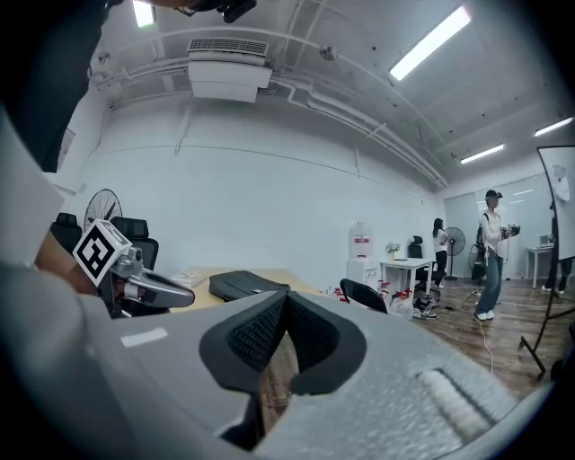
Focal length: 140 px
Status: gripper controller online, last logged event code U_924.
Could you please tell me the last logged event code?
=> U_924
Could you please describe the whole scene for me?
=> This is a wide, fisheye view of a bright room with pale walls, exposed ceiling pipes and strip lights. Dark gripper jaws are in the foreground, with a table holding a flat dark item beyond them. On the right, two people are standing on a wood-look floor near a white table and a standing board.
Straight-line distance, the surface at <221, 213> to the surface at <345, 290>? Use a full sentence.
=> Between the surface at <221, 213> and the surface at <345, 290>, the distance is 4 ft.
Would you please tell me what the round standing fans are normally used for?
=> Moving air to cool people
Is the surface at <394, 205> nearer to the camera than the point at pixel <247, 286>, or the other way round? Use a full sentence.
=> Of the point at pixel <247, 286> and the surface at <394, 205>, the camera is closer to the point at pixel <247, 286>.
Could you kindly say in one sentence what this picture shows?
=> The picture shows a gripper's view of an office-like room with tables, chairs, fans and two people standing on the right.
